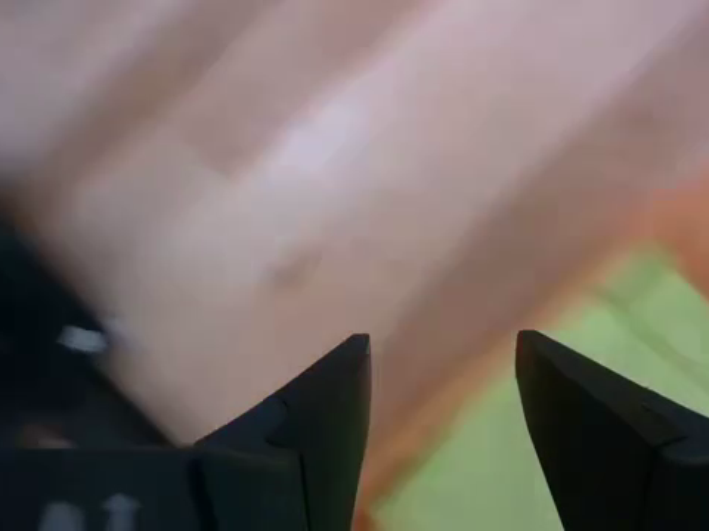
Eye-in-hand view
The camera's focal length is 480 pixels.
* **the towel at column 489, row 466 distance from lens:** 22.4 cm
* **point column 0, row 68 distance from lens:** 22.6 cm
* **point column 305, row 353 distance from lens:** 22.5 cm
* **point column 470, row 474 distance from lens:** 22.4 cm
